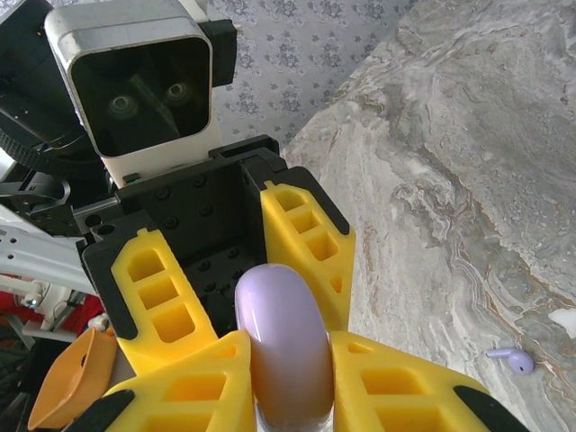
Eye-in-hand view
From the lens, the point at (449, 342) is about 309 millimeters away.
The point at (46, 124) is at a depth of 176 millimeters.
The distance between the lens and the point at (495, 121) is 383 millimeters.
The distance from the camera to the point at (208, 389) is 72 millimeters.
The camera depth at the point at (125, 149) is 121 millimeters.
The depth of the point at (43, 70) is 166 millimeters.
